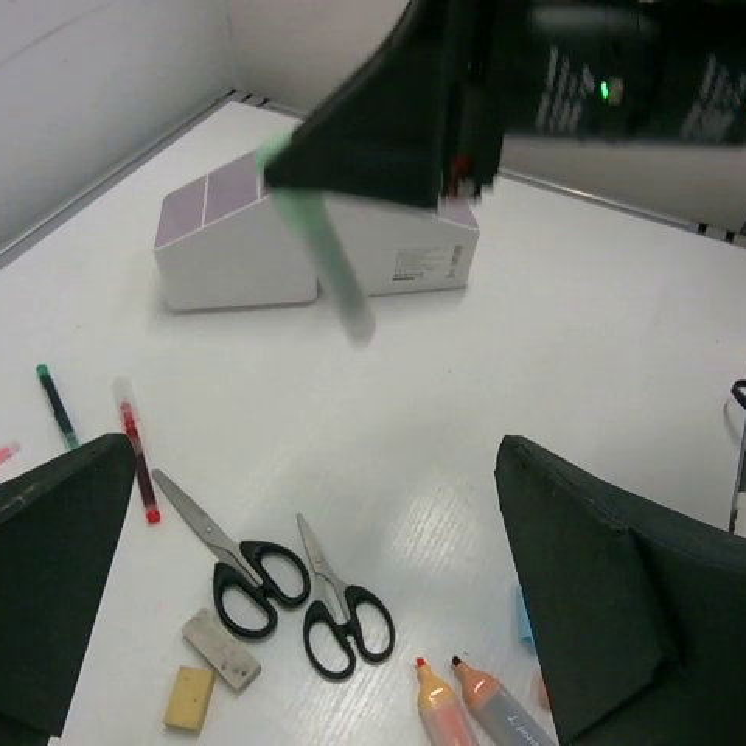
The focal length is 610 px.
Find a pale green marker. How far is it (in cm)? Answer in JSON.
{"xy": [302, 209], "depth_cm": 28.8}
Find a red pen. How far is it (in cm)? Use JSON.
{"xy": [122, 387], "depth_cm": 52.0}
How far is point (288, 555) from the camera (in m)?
0.420
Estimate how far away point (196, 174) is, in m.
0.726
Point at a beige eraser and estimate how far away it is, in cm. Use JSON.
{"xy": [195, 683], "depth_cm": 36.4}
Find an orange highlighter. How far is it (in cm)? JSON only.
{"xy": [443, 718], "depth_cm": 35.4}
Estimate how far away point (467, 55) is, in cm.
21.8
